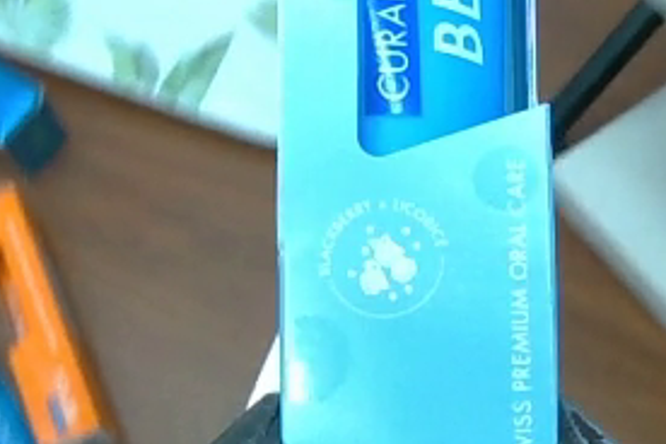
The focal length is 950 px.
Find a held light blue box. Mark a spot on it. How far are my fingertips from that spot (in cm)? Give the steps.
Where the fingertips would meet: at (420, 414), depth ~ 14.9 cm
Held light blue box: at (406, 189), depth ~ 12.5 cm
Forward = object depth - fingertip depth = 12.5 - 14.9 = -2.4 cm
Right of the fingertips ~ -0.2 cm
Down from the fingertips ~ -3.2 cm
Straight-line distance = sqrt(forward**2 + right**2 + down**2) = sqrt((-2.4)**2 + (-0.2)**2 + (-3.2)**2) = 4.0 cm
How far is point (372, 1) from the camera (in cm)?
13.1
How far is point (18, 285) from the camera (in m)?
0.53
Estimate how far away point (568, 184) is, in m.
0.56
